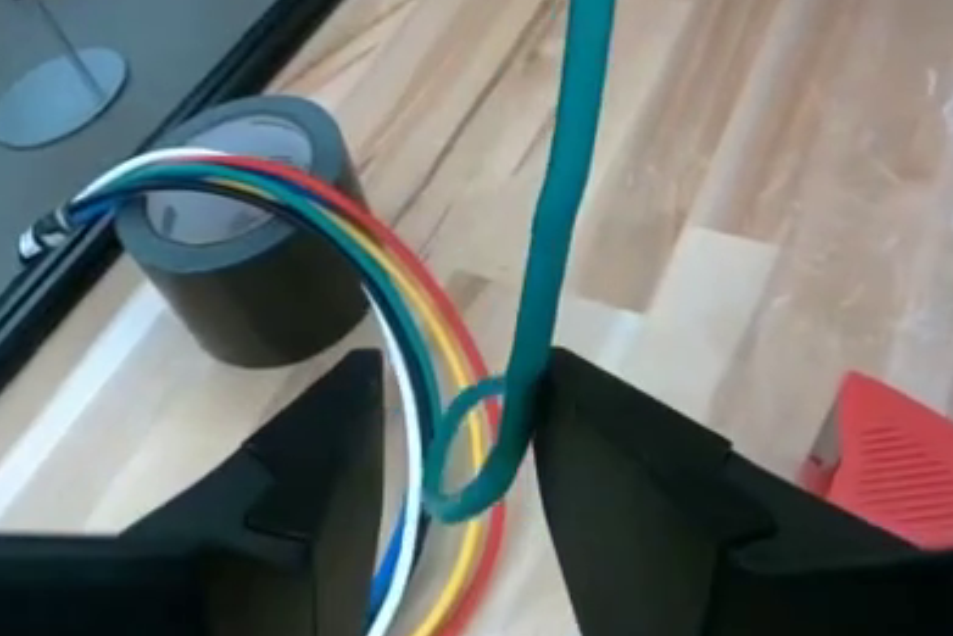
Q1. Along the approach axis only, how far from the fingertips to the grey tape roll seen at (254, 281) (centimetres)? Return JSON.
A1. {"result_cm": 19.8}

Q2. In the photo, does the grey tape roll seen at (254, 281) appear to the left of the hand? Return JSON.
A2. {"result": true}

